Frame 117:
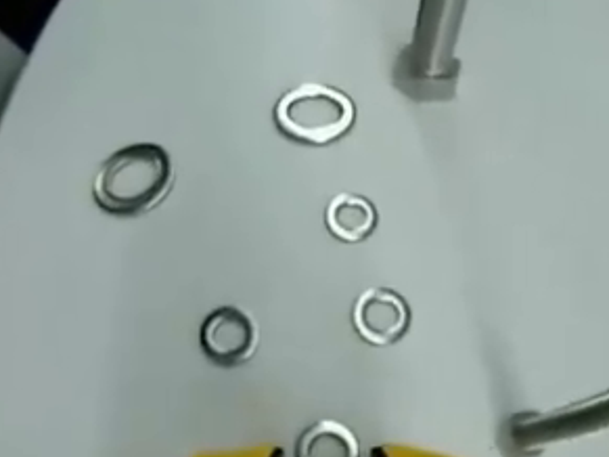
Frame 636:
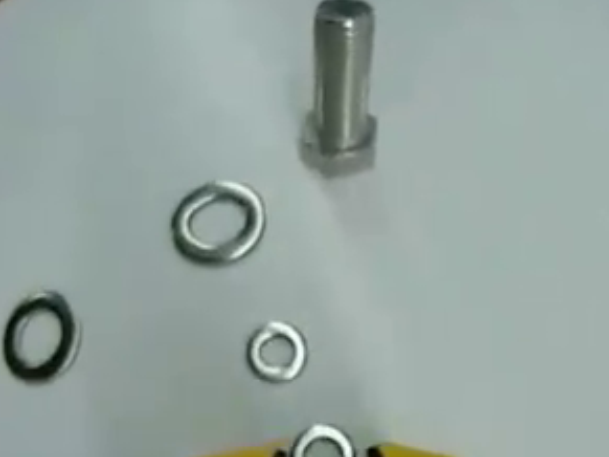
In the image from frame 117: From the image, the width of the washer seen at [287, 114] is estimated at 3 cm.
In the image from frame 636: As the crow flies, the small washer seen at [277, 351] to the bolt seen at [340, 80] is 9 cm.
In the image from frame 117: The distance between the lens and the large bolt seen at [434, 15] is 16 cm.
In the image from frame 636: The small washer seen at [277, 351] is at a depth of 14 cm.
